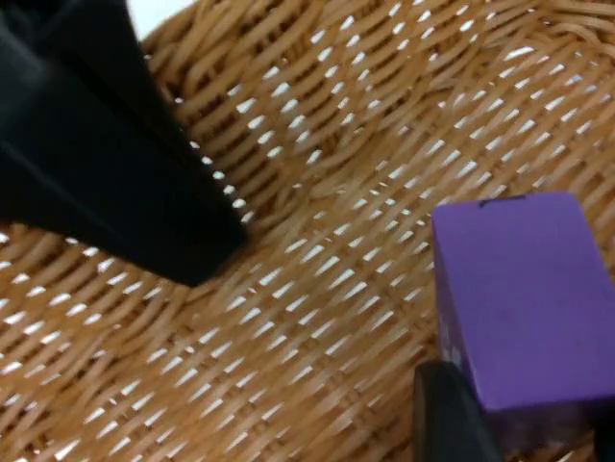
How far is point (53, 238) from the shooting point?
149mm

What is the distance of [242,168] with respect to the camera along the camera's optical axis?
17.9cm

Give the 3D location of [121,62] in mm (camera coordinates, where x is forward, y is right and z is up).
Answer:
(119, -37, 38)

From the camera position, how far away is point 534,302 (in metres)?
0.111

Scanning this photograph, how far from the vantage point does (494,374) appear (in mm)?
103

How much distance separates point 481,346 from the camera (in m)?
0.107

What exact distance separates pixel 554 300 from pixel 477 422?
3.4cm

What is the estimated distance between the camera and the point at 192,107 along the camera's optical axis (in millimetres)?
158

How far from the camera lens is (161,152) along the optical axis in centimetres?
13.6

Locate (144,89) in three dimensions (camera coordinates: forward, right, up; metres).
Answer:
(0.127, -0.035, 0.034)

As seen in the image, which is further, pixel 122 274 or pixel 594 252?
pixel 122 274

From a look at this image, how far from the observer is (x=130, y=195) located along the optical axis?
136 mm

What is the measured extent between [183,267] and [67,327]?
0.039m

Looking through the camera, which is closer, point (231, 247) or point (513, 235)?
point (513, 235)

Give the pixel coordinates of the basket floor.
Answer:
(317,289)

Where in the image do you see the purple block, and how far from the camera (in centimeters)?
(519, 298), 11.2 centimeters

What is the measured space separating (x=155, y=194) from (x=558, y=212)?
0.296 ft

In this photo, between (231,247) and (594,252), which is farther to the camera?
(231,247)

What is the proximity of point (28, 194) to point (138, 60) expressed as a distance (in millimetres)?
36
